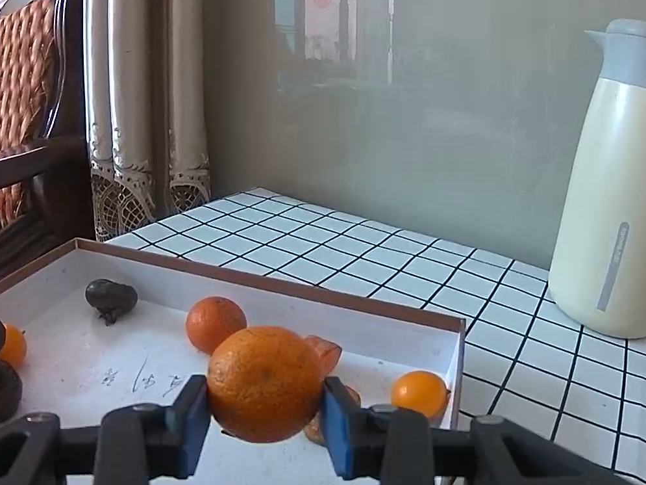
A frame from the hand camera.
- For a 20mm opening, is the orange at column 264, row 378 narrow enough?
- No
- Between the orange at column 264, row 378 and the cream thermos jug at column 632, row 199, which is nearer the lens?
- The orange
